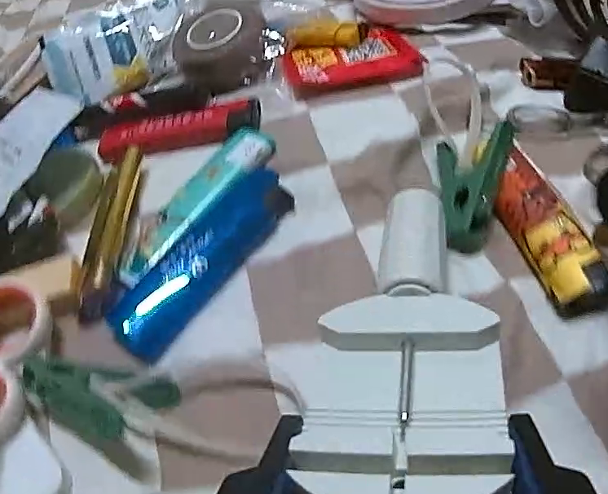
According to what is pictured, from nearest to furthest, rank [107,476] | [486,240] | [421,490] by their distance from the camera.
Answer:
[421,490]
[107,476]
[486,240]

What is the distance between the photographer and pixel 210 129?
0.694ft

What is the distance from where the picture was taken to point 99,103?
0.750ft

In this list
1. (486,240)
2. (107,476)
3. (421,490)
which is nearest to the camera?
(421,490)

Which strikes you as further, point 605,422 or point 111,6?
point 111,6

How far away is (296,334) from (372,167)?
7.4cm

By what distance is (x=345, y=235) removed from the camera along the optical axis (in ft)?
0.563

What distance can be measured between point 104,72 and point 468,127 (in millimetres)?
196

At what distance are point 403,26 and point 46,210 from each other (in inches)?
8.03

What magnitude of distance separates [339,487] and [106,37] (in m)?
0.265

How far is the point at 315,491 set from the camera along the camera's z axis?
98mm

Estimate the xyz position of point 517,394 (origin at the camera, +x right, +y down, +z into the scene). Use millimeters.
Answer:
(58, 40, 125)

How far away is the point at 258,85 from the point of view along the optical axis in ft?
0.782

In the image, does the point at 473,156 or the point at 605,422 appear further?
the point at 473,156

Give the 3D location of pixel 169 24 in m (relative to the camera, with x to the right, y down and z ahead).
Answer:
(-0.081, -0.127, 0.260)

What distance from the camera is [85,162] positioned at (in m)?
0.211

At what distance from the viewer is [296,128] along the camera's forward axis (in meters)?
0.213

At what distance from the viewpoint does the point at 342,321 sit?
12.9 centimetres

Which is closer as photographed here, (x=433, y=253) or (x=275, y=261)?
(x=433, y=253)

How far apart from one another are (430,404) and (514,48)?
0.209 meters

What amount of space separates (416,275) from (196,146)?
0.128m

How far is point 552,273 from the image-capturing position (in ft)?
0.460

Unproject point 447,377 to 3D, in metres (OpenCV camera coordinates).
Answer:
(0.034, 0.031, 0.112)
